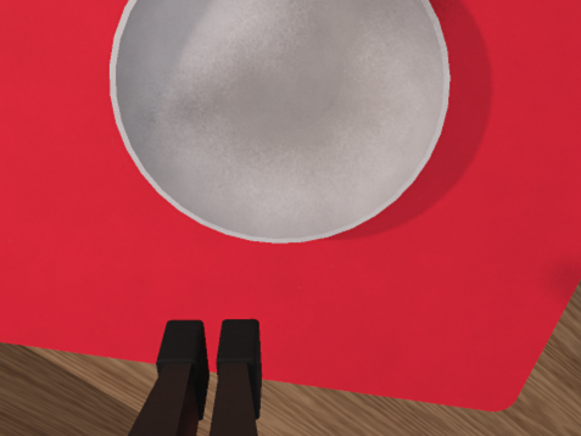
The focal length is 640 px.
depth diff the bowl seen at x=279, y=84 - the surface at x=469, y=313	-91 mm.
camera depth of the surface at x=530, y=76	378 mm.
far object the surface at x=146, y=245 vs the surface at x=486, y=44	The surface at x=146, y=245.
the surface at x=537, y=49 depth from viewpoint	371 mm.
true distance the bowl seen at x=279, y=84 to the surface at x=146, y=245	146 mm.
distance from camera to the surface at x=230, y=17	357 mm.
